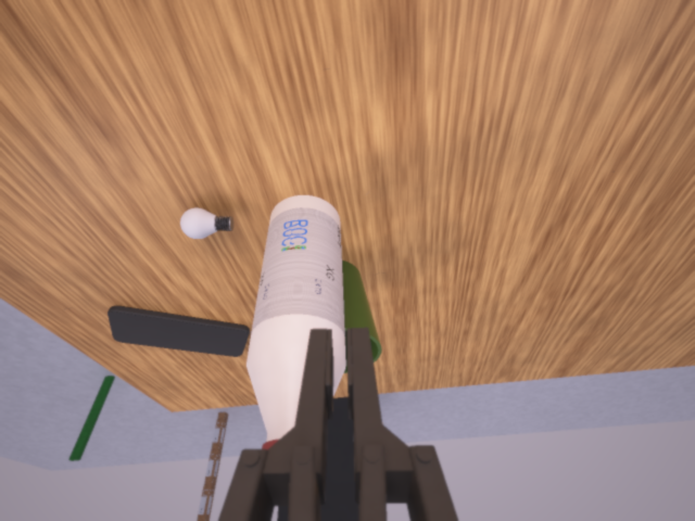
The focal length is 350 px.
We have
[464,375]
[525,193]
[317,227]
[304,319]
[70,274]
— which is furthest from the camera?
[464,375]

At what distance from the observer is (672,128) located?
23.9 cm

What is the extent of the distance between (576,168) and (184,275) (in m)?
0.35

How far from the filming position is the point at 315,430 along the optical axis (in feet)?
0.36

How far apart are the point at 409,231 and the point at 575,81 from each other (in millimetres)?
150

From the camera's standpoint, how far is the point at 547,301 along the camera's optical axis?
0.39m

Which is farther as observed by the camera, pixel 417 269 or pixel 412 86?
pixel 417 269

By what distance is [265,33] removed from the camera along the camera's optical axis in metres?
0.19

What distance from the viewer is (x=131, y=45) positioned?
0.19m

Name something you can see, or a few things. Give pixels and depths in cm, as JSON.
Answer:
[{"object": "bulb", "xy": [204, 223], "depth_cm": 26.1}, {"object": "phone", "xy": [177, 331], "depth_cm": 39.2}, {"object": "bottle", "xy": [295, 306], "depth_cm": 19.9}]

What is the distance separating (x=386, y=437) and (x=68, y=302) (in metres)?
0.39

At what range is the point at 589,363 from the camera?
0.52 m

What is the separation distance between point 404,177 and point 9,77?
248mm

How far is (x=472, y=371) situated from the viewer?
0.53 metres

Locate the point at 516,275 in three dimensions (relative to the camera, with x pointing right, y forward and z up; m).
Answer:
(0.172, 0.354, -0.015)

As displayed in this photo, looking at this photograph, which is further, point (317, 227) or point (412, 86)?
point (317, 227)

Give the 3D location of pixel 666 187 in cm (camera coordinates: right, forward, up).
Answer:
(25.4, 27.7, 5.9)

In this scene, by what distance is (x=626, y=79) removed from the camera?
0.701 ft
